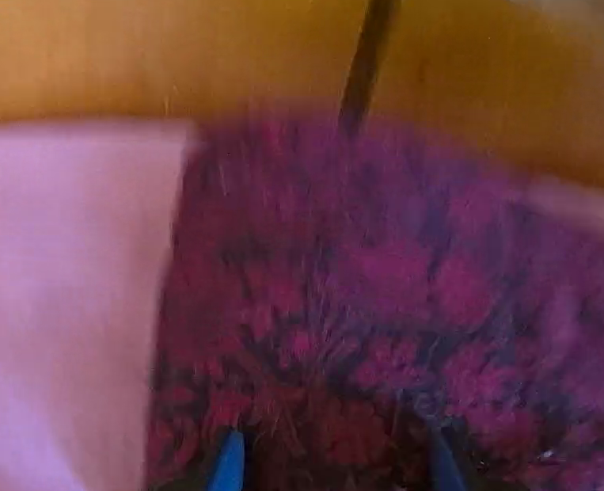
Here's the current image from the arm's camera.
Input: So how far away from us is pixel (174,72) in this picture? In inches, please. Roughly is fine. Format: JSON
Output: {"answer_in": 12}
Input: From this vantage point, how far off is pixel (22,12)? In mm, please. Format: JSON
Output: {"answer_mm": 265}
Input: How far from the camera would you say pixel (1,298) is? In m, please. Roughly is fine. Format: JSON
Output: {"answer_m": 0.16}
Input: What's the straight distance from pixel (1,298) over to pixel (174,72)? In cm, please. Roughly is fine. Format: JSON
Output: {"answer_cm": 21}
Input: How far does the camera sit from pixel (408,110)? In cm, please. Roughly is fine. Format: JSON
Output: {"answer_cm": 35}
